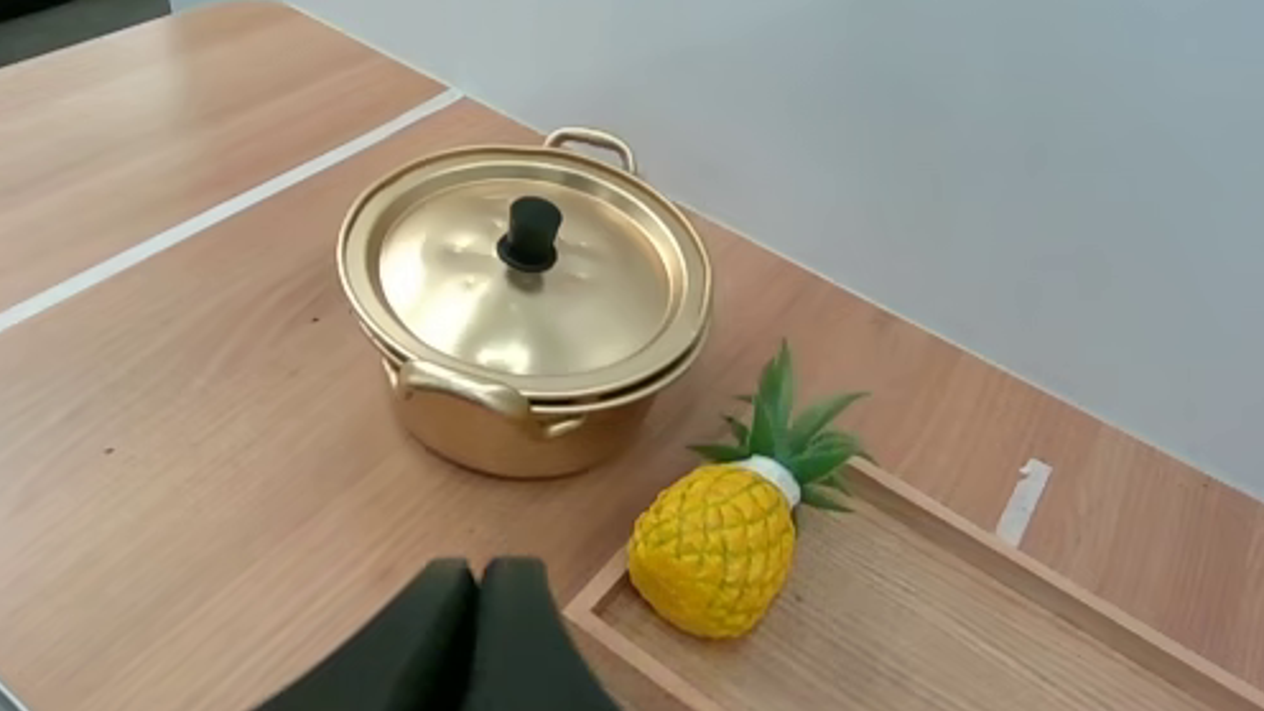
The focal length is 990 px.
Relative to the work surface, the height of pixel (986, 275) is 0.05 metres.
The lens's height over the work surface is 0.35 metres.
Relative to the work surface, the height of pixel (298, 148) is 0.00 metres.
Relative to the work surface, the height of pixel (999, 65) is 0.16 metres.
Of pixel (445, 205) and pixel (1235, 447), pixel (445, 205) is higher.
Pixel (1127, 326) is 0.06 metres above the work surface.
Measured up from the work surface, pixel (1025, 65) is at 0.17 metres.
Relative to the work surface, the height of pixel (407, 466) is 0.00 metres.
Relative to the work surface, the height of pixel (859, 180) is 0.07 metres.
